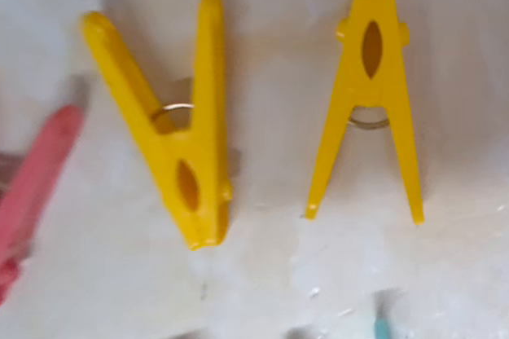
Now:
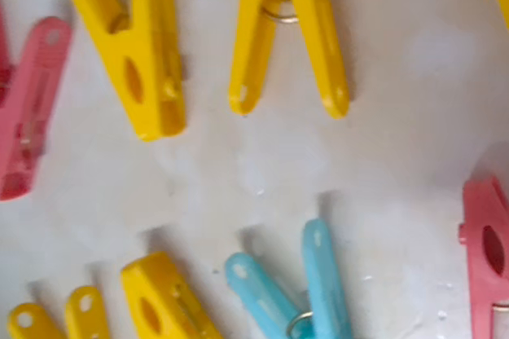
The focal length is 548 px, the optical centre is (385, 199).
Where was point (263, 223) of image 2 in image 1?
[313, 324]
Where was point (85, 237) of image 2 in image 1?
out of view
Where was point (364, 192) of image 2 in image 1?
[425, 290]
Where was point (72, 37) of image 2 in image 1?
[82, 125]
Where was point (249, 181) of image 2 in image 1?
[302, 282]
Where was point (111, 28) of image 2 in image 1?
[157, 126]
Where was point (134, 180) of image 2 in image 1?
[157, 284]
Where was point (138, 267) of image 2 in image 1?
out of view
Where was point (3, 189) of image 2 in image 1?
out of view
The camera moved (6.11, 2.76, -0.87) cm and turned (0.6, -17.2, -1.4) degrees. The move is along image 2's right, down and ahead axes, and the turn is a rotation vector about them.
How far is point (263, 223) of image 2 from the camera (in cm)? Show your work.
In image 1: (313, 324)
Lens distortion: small, but non-square pixels can throw off triangulation
Depth by eye ~ 16.0 cm
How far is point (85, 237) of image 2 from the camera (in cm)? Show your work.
In image 1: out of view, so can't triangulate
Depth by eye ~ 17.7 cm
